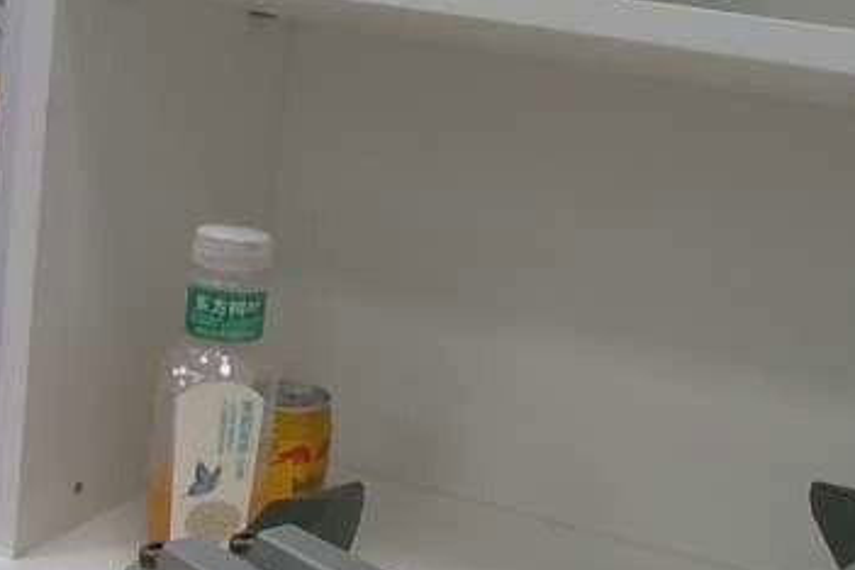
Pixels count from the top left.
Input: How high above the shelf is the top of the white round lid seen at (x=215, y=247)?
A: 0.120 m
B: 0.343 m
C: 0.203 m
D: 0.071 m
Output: C: 0.203 m
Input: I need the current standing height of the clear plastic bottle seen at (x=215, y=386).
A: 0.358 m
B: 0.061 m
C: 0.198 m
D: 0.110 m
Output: C: 0.198 m
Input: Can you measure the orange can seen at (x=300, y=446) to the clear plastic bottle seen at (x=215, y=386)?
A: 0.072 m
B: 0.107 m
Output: B: 0.107 m
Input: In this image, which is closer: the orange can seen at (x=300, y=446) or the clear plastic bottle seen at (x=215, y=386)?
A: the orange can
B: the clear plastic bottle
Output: B: the clear plastic bottle
